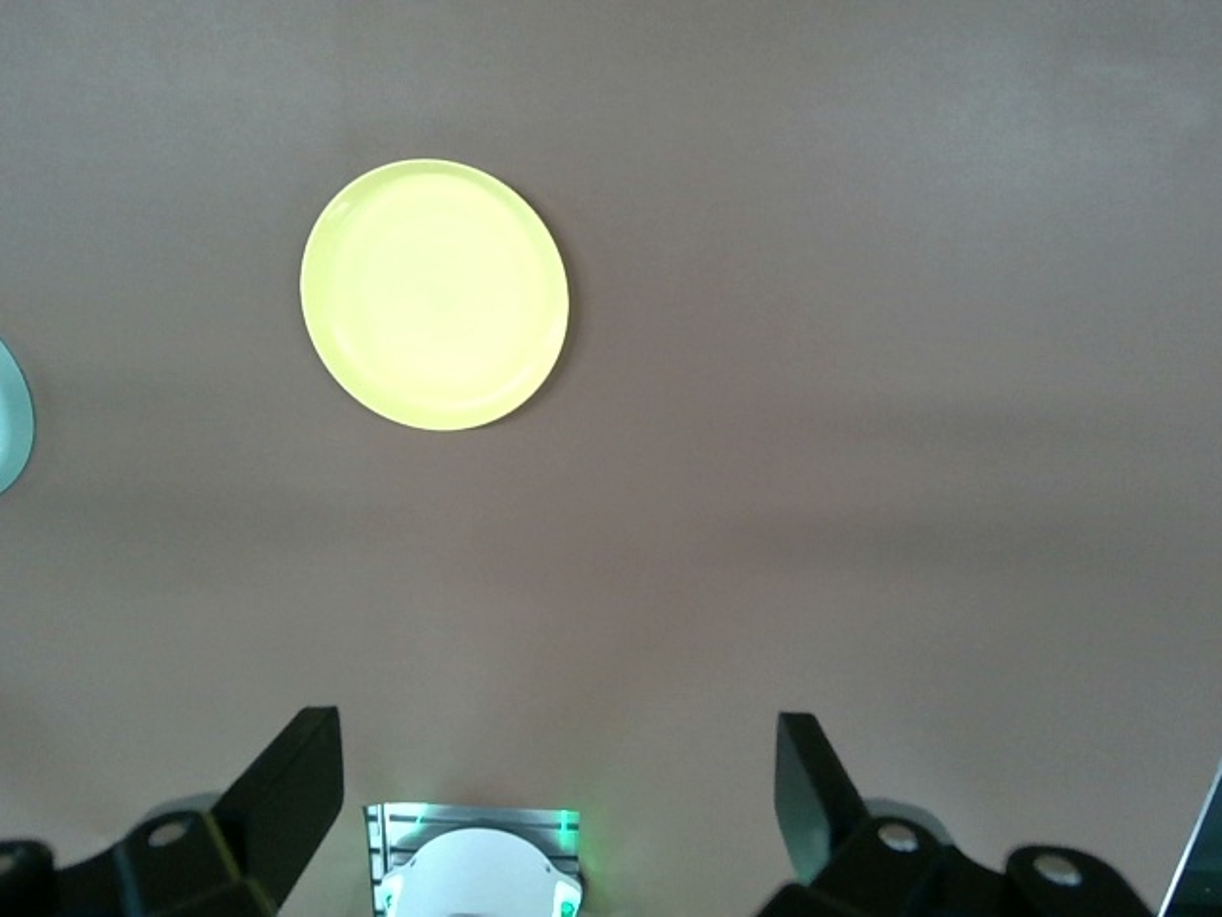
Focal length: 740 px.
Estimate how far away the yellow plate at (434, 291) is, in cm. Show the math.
Real size ≈ 18.6 cm
Opposite edges: (434, 161), (434, 428)
Size in the image = 428 − 161 = 267 px
Depth = focal length × real size / size in the image = 740 × 18.6 / 267 = 51.6 cm
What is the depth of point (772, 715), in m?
0.65
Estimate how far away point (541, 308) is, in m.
0.53
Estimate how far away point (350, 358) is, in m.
0.54
